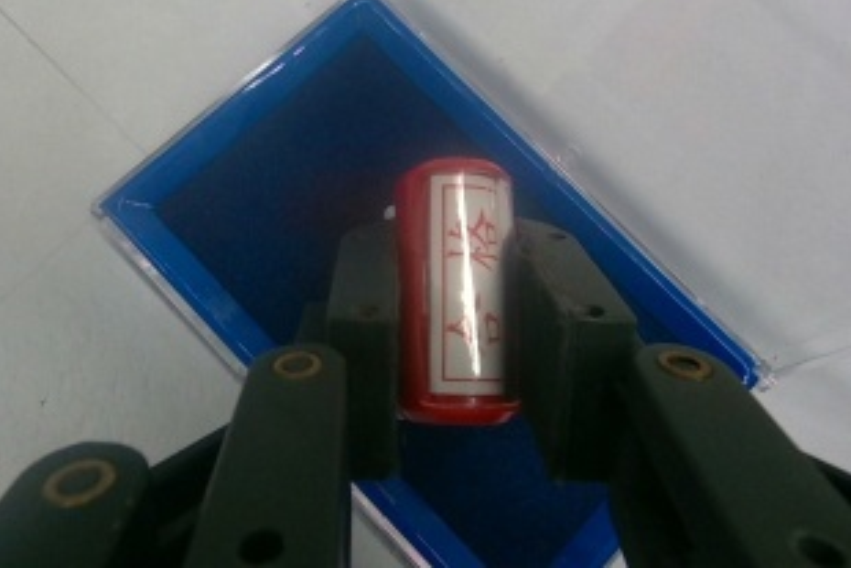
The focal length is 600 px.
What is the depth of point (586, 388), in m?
0.076
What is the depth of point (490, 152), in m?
0.145
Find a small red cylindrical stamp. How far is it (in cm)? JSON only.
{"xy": [454, 204], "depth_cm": 9.7}
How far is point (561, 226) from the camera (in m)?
0.143
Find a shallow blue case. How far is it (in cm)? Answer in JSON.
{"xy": [229, 215], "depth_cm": 13.6}
